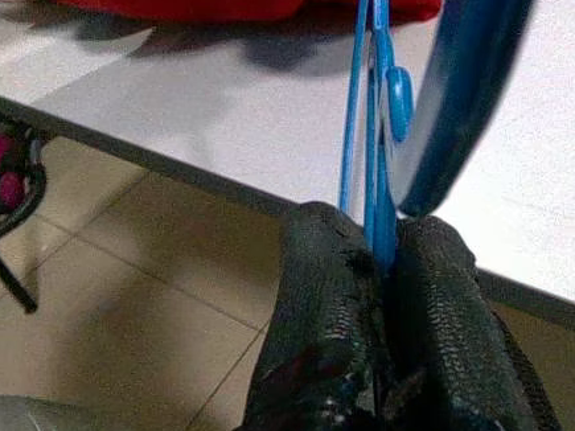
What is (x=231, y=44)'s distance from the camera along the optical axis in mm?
353

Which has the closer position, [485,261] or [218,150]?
[485,261]

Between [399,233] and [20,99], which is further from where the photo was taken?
[20,99]

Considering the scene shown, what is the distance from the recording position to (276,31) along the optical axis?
355 millimetres

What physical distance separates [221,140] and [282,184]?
1.98 inches

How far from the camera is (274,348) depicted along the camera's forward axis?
0.06m

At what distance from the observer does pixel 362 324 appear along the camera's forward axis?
2.51 inches

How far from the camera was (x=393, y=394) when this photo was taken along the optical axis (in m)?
0.06

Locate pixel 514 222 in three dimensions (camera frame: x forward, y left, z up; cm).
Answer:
(21.9, -9.6, -0.3)

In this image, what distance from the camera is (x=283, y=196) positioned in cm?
25.0

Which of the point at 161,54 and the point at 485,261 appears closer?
the point at 485,261

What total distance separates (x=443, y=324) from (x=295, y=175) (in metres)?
0.20

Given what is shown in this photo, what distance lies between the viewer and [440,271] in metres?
0.07

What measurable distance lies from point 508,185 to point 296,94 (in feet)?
0.42

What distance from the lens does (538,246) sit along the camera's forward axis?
21.0 centimetres

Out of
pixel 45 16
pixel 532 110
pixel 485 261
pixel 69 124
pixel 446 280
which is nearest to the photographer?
pixel 446 280

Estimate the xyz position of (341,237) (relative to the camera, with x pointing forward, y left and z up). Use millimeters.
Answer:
(78, -8, -3)

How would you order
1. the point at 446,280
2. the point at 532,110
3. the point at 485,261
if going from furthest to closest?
the point at 532,110 > the point at 485,261 > the point at 446,280

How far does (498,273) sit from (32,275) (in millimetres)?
1210

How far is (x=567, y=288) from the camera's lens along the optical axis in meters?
0.20

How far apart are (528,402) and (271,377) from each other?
0.03m

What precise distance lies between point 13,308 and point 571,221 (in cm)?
119.2

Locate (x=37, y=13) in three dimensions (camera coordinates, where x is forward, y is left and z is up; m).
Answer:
(0.429, 0.196, 0.159)
